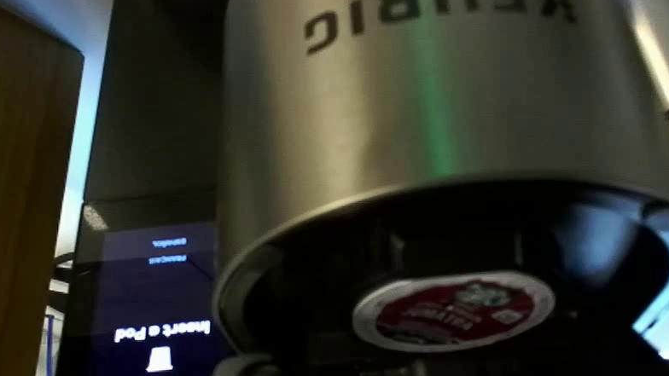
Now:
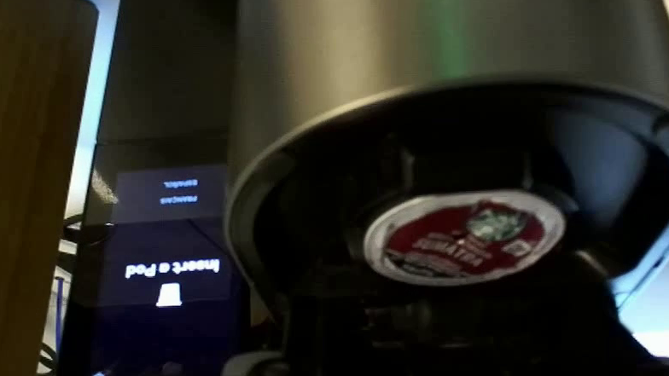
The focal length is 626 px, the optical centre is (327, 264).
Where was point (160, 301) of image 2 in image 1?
[150, 366]
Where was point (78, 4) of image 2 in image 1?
[64, 51]
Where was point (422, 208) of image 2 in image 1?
[412, 287]
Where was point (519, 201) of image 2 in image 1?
[509, 279]
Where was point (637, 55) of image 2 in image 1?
[624, 143]
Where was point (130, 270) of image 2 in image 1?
[119, 334]
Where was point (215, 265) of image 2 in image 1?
[206, 327]
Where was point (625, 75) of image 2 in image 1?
[614, 166]
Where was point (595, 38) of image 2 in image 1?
[582, 129]
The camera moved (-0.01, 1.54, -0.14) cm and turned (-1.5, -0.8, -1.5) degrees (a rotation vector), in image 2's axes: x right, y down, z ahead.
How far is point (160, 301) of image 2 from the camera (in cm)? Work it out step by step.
Same point in image 1: (150, 366)
Lens distortion: small
With the camera's turn undone = (150, 366) rotated by (1.5, 0.8, 1.5) degrees = (158, 344)
Parallax in y = 344 - 301 = 43 px
Pixels from centre = 344 - 264 = 80 px
Depth = (focal length * move down - pixels from centre * move ahead) / parallax = (626 * 1.54 - 80 * (-0.14)) / 43 = (964.04 - (-11.2)) / 43 = 975.24 / 43 = 22.7 cm
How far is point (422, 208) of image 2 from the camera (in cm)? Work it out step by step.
Same point in image 1: (412, 287)
Lens distortion: small
With the camera's turn undone = (412, 287) rotated by (1.5, 0.8, 1.5) degrees = (420, 273)
Parallax in y = 273 - 208 = 65 px
Pixels from centre = 273 - 264 = 9 px
Depth = (focal length * move down - pixels from centre * move ahead) / parallax = (626 * 1.54 - 9 * (-0.14)) / 65 = (964.04 - (-1.26)) / 65 = 965.3 / 65 = 14.9 cm
